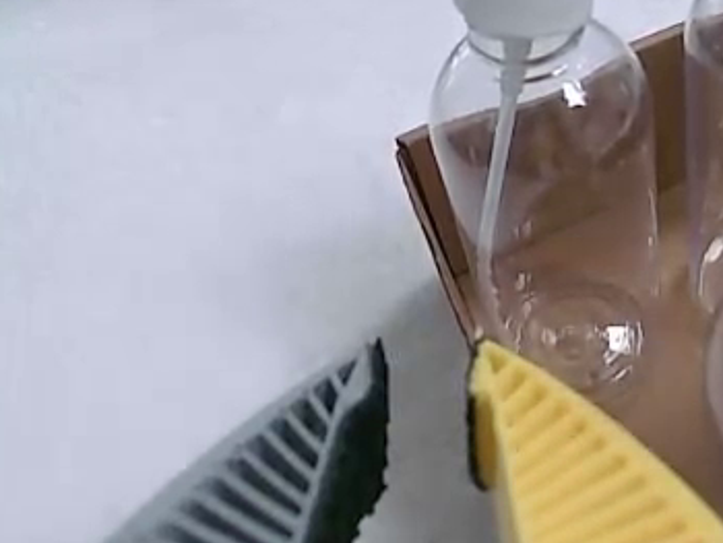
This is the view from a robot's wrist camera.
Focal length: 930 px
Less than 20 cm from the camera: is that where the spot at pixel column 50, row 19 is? no
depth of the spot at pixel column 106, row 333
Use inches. Roughly 10.9 in from the viewpoint.
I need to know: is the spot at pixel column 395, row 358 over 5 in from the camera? yes
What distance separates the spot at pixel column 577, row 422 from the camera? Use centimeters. The depth is 9.0 cm.
